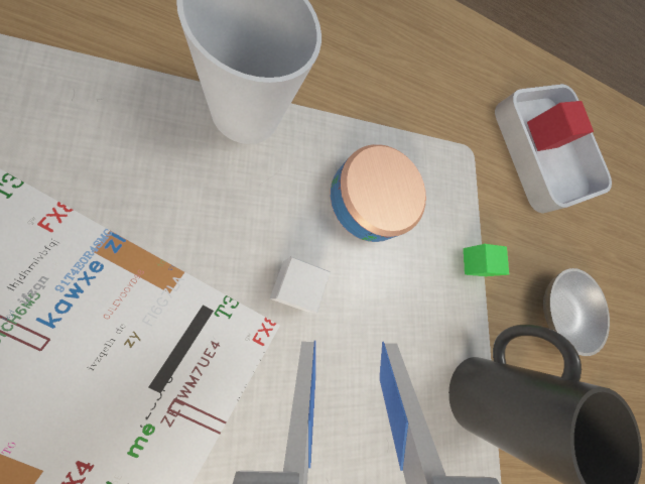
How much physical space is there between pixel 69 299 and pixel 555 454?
0.33 m

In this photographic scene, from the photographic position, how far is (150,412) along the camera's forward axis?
0.20m

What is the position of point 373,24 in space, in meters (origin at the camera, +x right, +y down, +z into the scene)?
(0.058, -0.247, 0.326)

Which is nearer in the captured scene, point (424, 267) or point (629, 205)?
point (424, 267)

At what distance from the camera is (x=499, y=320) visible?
305 millimetres

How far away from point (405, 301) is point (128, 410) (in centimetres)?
23.2

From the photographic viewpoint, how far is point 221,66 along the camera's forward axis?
0.515ft

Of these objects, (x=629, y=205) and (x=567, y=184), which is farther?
(x=629, y=205)

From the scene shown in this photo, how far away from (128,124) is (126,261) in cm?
10.9

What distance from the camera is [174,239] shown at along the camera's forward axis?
22.0 cm

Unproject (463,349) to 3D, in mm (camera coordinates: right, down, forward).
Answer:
(140, 106, 284)

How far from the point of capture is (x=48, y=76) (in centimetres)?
21.4

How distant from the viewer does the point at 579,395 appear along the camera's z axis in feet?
0.61

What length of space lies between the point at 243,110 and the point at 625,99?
631 millimetres

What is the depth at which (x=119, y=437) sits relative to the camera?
0.618 feet

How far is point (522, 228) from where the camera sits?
1.119 feet

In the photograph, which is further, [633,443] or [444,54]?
[444,54]
